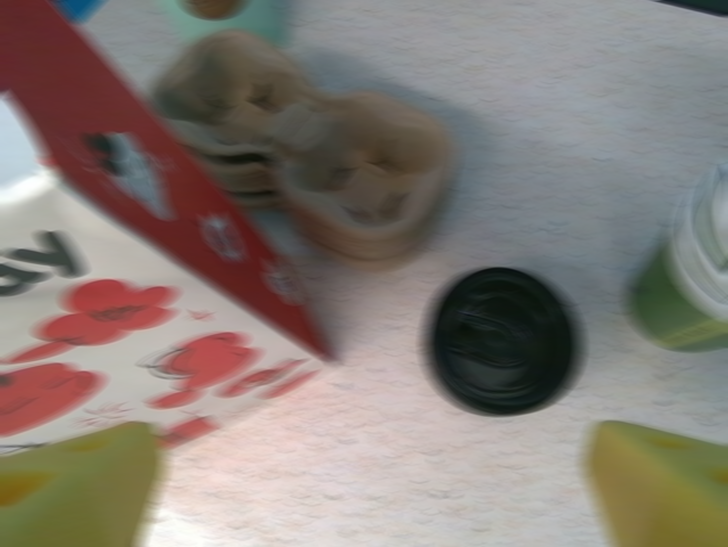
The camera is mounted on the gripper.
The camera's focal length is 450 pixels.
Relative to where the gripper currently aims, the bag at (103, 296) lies 0.08 meters left and 0.01 meters up.
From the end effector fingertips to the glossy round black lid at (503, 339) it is 0.21 meters.
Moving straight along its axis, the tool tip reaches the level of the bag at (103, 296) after 0.05 meters.
